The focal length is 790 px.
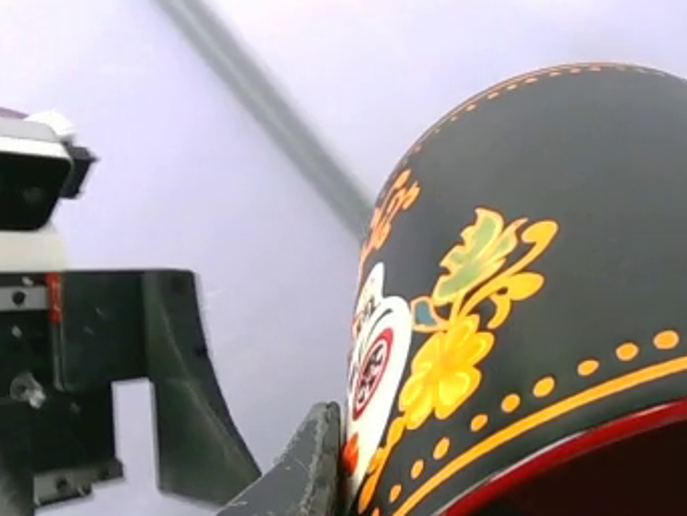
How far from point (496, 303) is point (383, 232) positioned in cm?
4.8

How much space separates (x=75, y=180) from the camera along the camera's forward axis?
1.091ft

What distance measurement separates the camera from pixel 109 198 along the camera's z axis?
31.17 inches

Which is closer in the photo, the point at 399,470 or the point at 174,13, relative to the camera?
the point at 399,470

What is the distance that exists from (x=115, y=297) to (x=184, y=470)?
80 millimetres

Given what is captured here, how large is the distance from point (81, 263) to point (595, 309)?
2.443ft

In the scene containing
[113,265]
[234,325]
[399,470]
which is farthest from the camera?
[234,325]

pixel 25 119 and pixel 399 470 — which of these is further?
pixel 25 119

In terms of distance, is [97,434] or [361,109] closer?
[97,434]

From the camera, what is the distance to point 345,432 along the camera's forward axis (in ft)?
0.402

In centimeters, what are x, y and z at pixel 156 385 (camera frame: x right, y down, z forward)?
(-8.2, 5.6, 34.5)

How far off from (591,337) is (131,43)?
80.2 centimetres

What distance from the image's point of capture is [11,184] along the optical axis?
31.2 cm

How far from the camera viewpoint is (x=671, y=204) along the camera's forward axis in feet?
0.315

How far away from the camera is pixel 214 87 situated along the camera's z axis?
0.857 meters

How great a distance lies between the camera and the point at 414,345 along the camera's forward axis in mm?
102

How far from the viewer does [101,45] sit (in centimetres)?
79.9

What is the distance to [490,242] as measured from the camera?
10.6 centimetres

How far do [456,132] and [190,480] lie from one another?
0.231 m

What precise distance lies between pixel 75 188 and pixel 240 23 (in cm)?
52.3

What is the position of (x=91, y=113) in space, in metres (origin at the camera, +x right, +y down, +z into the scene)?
(-0.243, -0.138, 0.788)

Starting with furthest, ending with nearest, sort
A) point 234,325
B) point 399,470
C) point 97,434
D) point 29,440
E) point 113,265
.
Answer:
point 234,325 → point 113,265 → point 97,434 → point 29,440 → point 399,470

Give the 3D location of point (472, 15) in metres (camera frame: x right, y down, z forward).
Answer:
(0.101, -0.187, 0.624)
